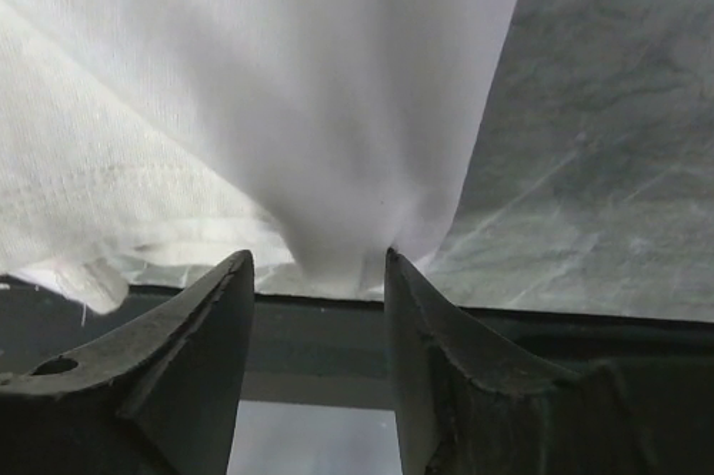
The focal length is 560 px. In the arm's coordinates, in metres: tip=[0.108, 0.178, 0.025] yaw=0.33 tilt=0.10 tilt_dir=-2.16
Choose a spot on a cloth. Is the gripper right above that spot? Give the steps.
Cloth: at (187, 60)
Going straight down, the gripper lands at: (320, 235)
Error right in the picture ≈ -0.025 m
Error up in the picture ≈ 0.058 m
Picture right, in the arm's axes = (cos(yaw), sin(yaw)) = (cos(0.33), sin(0.33)) = (0.946, 0.324)
Picture up, in the arm's axes = (-sin(yaw), cos(yaw)) = (-0.324, 0.946)
Move = error right × picture right + error up × picture up = -0.025 × (0.946, 0.324) + 0.058 × (-0.324, 0.946) = (-0.042, 0.047) m
New position = tip + move = (0.108, 0.178) + (-0.042, 0.047) = (0.066, 0.225) m
Distance to move = √((-0.042)² + 0.047²) = 0.063 m
Lined up (within 0.02 m)? 0.063 ≥ 0.02, so no
